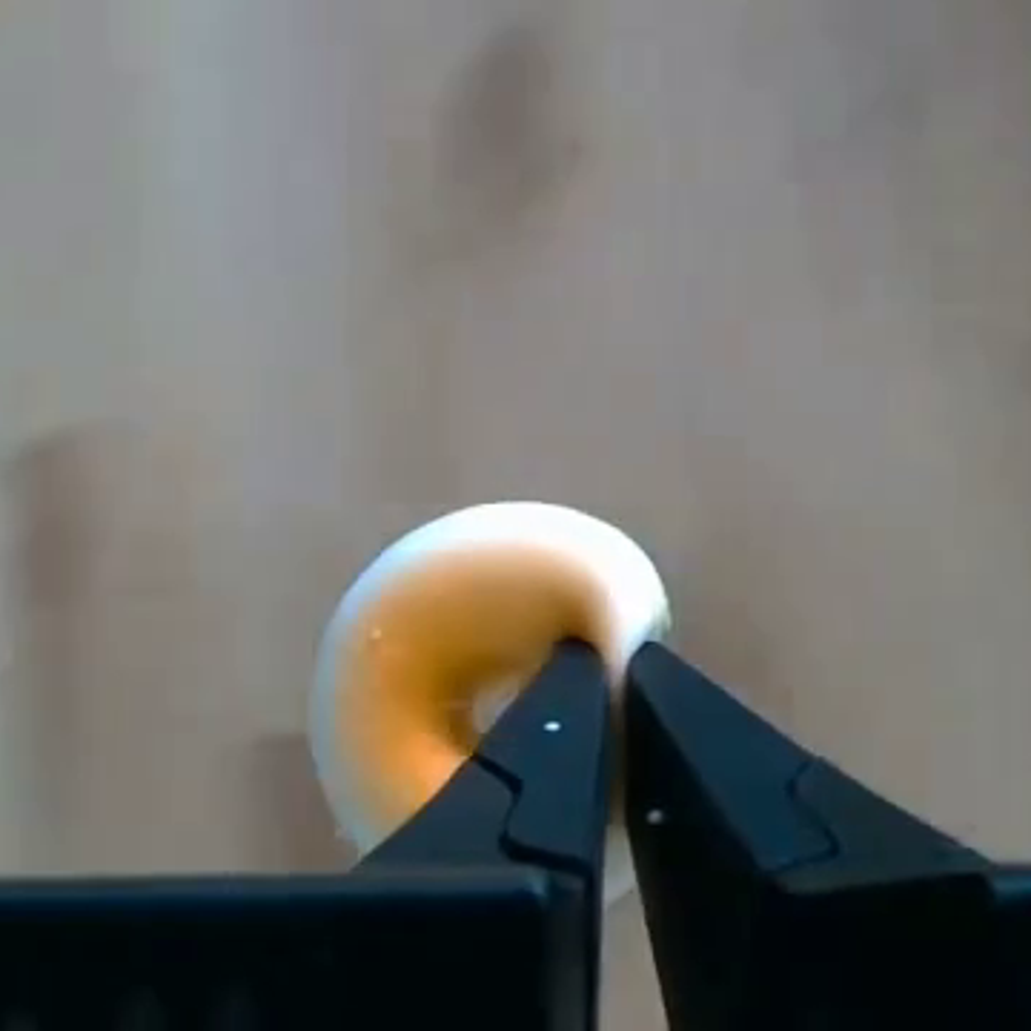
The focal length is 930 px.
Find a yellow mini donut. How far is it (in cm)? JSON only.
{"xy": [508, 577], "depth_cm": 11.0}
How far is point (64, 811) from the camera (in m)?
0.18
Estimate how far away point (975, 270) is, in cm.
14.1
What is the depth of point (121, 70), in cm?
18.8
